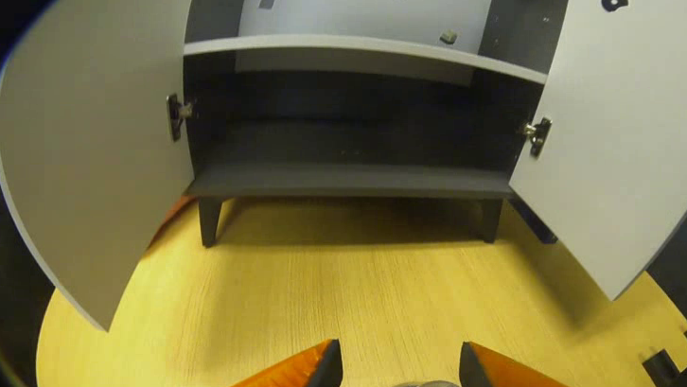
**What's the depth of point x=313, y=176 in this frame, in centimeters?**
Point x=313, y=176 appears at a camera distance of 35.8cm.

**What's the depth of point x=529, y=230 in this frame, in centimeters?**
Point x=529, y=230 appears at a camera distance of 45.5cm.

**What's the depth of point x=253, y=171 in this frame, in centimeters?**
Point x=253, y=171 appears at a camera distance of 36.2cm.

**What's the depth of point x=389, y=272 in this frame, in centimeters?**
Point x=389, y=272 appears at a camera distance of 37.2cm.

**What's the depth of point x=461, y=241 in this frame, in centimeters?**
Point x=461, y=241 appears at a camera distance of 42.6cm.

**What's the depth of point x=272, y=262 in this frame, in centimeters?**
Point x=272, y=262 appears at a camera distance of 38.1cm.

